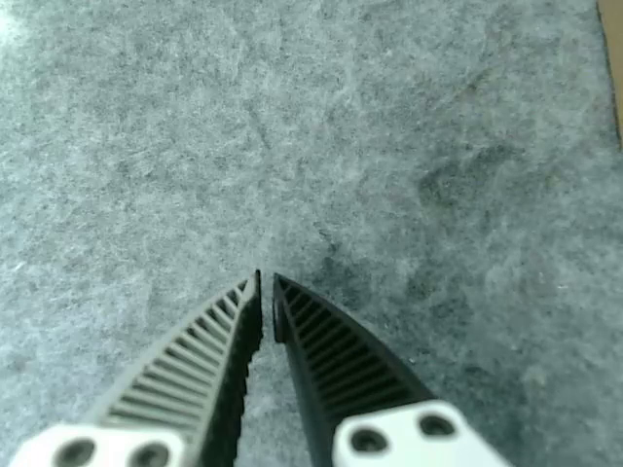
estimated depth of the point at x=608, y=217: 15 centimetres
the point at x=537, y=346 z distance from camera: 14 centimetres
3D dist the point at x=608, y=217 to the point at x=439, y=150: 6 centimetres
